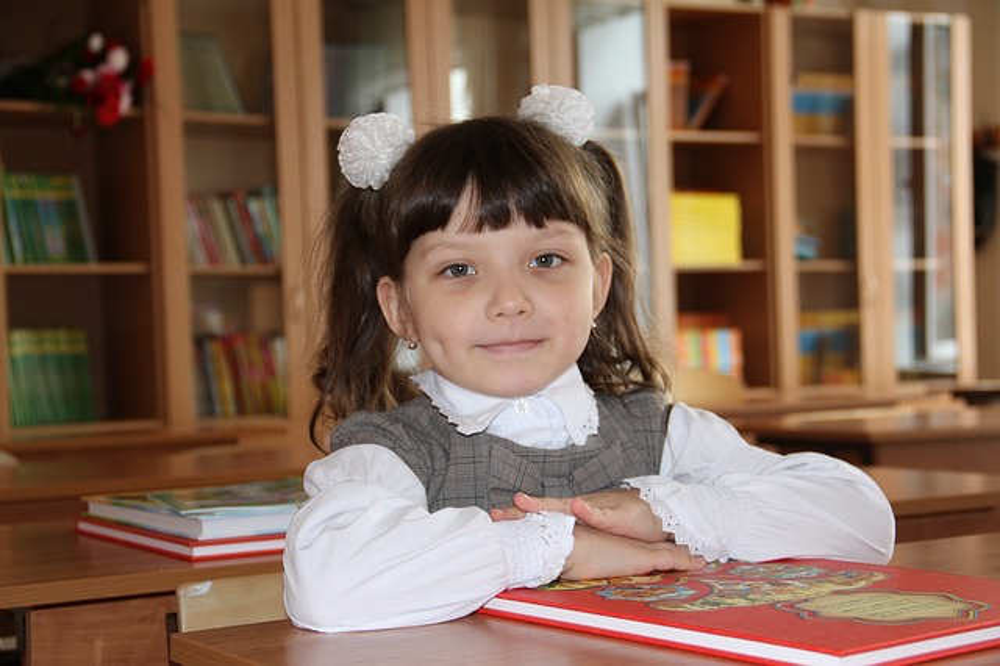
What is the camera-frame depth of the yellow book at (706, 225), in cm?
525.0
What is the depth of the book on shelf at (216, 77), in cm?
439.8
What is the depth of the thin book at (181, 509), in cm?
162.5
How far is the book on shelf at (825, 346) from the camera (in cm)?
543.0
